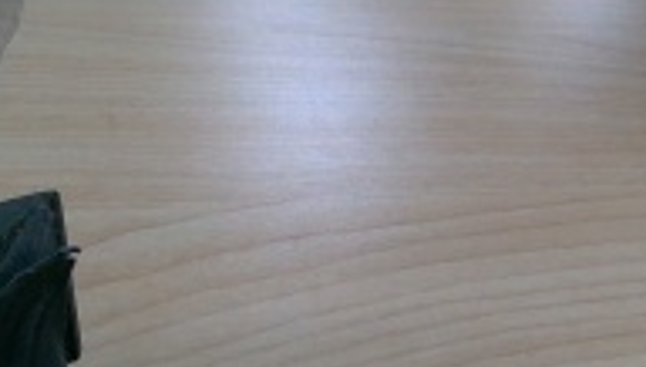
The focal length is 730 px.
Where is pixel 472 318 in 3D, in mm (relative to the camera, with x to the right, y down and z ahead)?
(37, 33, 176)

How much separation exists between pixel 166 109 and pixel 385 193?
0.07 m

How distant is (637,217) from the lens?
21.6 centimetres

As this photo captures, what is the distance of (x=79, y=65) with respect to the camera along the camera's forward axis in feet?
0.76

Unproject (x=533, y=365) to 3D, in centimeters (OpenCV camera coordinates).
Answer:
(4.9, 4.2, 16.7)

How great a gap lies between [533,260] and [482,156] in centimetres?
4.5

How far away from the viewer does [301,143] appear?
0.719 feet

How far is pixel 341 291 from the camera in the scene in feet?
0.58

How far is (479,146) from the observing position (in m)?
0.23

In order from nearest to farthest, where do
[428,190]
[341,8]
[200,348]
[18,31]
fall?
[200,348] < [428,190] < [18,31] < [341,8]

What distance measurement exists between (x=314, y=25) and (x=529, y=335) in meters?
0.15

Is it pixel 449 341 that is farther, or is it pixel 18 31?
pixel 18 31

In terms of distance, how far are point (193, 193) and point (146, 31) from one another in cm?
8.4

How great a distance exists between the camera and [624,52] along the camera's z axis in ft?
0.99

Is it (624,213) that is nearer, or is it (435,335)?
(435,335)

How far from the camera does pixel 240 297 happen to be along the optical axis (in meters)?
0.17

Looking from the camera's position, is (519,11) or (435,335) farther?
(519,11)

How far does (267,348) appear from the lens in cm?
16.1

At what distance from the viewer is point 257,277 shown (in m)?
0.18

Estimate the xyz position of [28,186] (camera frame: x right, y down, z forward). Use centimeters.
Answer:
(-7.4, 0.1, 18.9)

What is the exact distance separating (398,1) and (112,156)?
149mm

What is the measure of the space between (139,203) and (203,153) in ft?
0.09

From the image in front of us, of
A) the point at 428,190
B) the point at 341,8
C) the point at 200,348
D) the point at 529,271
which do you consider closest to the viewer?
the point at 200,348
